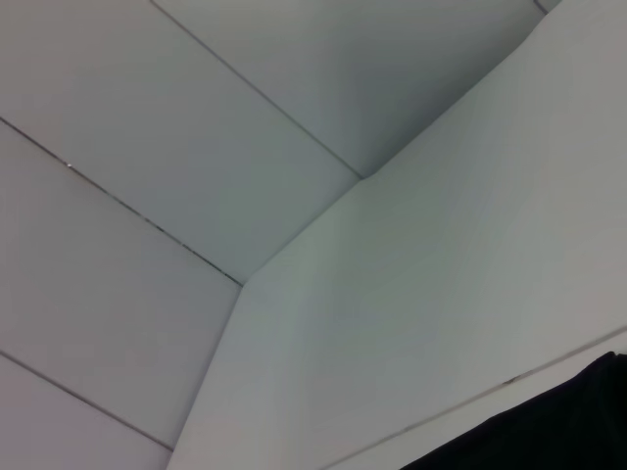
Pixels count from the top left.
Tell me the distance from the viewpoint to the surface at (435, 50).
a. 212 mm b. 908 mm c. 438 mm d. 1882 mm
b. 908 mm
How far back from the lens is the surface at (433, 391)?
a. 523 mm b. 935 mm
a. 523 mm
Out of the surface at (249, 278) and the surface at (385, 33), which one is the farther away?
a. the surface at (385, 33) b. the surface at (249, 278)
b. the surface at (249, 278)
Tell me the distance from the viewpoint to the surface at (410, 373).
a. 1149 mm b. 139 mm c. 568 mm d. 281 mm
c. 568 mm
